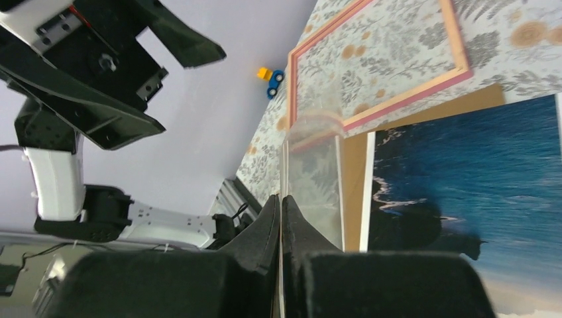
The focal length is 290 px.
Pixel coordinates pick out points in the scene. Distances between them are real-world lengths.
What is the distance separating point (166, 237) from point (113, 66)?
42.4 cm

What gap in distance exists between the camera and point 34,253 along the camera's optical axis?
79.2 cm

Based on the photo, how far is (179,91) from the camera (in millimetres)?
830

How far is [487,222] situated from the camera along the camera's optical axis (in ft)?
1.261

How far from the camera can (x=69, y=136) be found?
347 mm

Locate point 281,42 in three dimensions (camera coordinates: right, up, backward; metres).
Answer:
(-0.005, 0.385, -0.921)

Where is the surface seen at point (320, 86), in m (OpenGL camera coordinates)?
(0.096, 0.198, -0.748)

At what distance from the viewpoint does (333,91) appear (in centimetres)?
70.3

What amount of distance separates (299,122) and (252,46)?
31.1 centimetres

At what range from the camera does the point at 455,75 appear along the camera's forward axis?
17.95 inches

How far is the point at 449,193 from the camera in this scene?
1.415 ft

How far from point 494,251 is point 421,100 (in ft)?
0.887

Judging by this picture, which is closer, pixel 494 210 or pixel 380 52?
pixel 494 210

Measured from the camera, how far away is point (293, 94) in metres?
0.819

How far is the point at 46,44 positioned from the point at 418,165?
0.499 metres

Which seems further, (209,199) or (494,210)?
(209,199)

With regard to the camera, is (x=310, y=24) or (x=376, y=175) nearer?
(x=376, y=175)

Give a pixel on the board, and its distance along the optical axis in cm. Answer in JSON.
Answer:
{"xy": [354, 179], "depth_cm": 57.6}
